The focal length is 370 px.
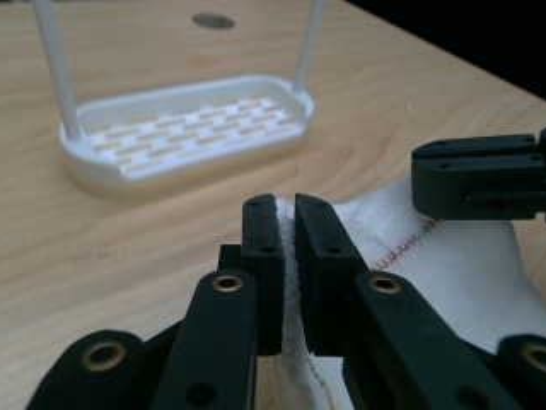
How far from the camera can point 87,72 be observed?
0.956ft

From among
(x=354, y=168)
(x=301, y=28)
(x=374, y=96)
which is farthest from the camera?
(x=301, y=28)

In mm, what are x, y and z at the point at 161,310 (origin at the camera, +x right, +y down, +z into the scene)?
(-49, 46, 160)

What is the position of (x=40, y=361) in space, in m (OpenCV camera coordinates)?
(-0.090, 0.060, 0.136)

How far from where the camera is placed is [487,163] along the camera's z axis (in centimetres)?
12.5

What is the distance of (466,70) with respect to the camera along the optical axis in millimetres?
440

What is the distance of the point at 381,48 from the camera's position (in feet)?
1.464

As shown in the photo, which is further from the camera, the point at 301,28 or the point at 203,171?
the point at 301,28

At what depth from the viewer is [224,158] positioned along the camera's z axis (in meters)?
0.225

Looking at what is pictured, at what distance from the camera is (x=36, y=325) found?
5.69 inches

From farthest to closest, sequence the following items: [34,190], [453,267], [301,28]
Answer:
1. [301,28]
2. [34,190]
3. [453,267]

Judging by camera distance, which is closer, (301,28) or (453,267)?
(453,267)

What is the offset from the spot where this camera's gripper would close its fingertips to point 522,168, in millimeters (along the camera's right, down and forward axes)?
(75, -19, 5)

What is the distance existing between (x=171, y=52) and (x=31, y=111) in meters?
0.148

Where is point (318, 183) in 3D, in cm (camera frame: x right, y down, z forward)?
(2.9, -1.4, 24.2)

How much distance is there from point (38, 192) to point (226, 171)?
0.107 meters

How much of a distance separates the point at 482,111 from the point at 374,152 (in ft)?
0.520

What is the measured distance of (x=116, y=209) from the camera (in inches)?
7.71

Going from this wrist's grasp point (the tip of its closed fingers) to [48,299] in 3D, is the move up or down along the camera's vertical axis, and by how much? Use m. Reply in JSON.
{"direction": "down", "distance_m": 0.033}

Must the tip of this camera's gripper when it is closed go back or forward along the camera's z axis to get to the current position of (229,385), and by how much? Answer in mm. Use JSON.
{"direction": "back", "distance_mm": 72}

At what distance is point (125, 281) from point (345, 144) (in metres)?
0.187

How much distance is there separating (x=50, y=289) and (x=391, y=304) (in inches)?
6.06

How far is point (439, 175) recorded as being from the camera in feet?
0.423

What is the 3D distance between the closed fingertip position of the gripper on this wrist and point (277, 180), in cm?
12.6

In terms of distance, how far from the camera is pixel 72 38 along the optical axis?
1.080 feet

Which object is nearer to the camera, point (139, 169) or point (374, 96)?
point (139, 169)
